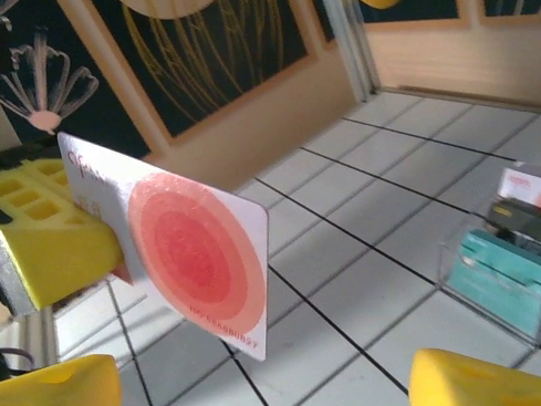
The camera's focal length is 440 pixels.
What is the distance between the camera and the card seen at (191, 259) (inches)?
Depth: 4.9 inches.
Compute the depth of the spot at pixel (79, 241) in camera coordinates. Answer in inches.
Its depth is about 5.7 inches.
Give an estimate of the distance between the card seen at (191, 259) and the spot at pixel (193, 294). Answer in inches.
Straight line: 0.5 inches.
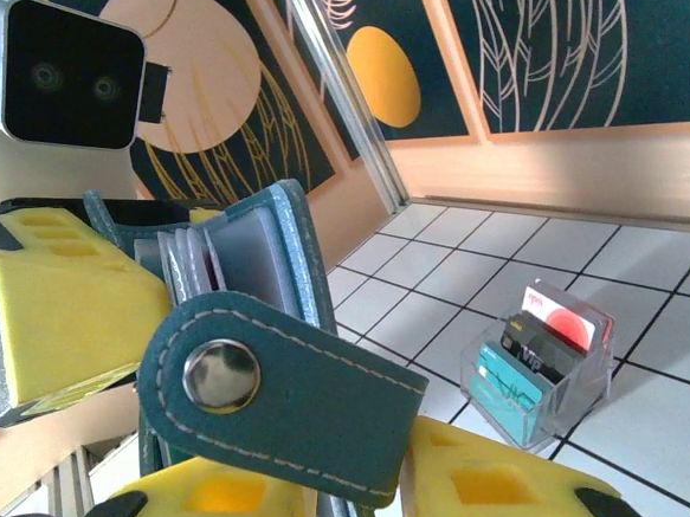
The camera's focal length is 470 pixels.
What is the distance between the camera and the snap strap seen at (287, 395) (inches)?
Depth: 2.6 inches.
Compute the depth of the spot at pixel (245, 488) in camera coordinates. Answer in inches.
Its depth is about 2.8 inches.
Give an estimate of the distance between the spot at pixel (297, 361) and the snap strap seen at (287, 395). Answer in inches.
Straight line: 0.2 inches.
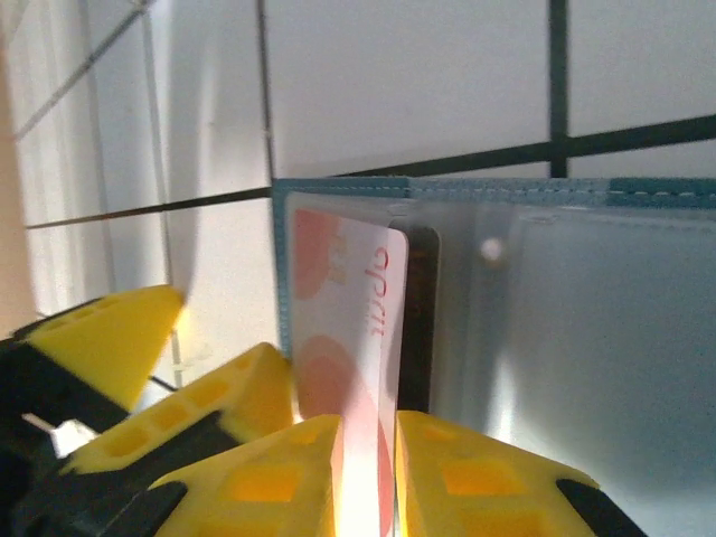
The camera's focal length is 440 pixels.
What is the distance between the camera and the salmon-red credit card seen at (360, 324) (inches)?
Depth: 4.2 inches.
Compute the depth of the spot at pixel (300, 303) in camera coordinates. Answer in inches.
Its depth is about 5.2 inches.
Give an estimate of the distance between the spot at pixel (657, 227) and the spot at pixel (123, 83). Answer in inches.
Straight line: 10.7 inches.
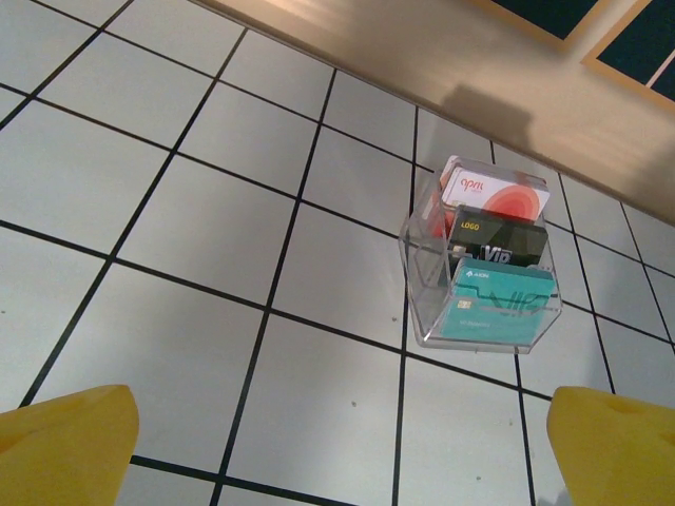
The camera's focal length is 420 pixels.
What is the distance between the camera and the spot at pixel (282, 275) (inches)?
Depth: 11.3 inches.
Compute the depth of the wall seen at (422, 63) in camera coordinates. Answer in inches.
Its depth is about 18.5 inches.
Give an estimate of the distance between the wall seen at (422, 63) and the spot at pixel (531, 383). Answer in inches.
Straight line: 13.9 inches.
